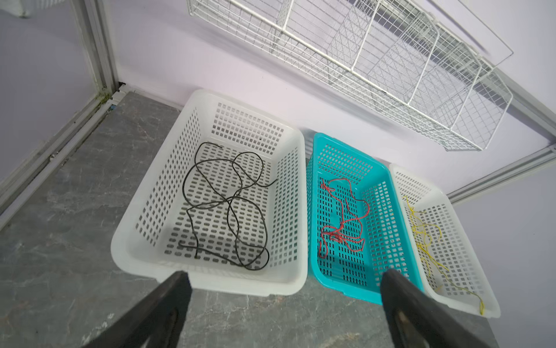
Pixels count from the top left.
(1) If the hand keeps moving straight where it points, how far until the fingertips are level with the white basket at pixel <215, 119>?
Solution: 40.6 cm
(2) how far forward along the approach axis is the teal basket at pixel <350, 272> relative to the finger tips
Solution: 24.9 cm
(3) Does the white basket at pixel <215, 119> sit on the left-hand side of the gripper in this picture? Write 1 for yes and 0 for no.
Solution: 1
